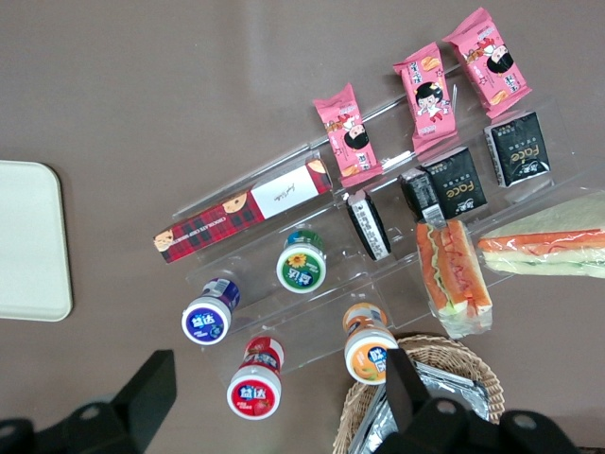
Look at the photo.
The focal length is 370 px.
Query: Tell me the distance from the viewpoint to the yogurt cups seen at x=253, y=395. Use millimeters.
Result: 375 millimeters.
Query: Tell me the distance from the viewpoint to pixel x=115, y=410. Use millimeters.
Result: 104 millimeters.
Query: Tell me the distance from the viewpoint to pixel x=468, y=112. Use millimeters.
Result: 512 millimeters.
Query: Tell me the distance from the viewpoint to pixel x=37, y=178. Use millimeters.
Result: 561 millimeters.
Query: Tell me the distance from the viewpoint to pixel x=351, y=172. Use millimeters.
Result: 483 millimeters.
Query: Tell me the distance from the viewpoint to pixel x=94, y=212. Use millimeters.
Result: 575 millimeters.
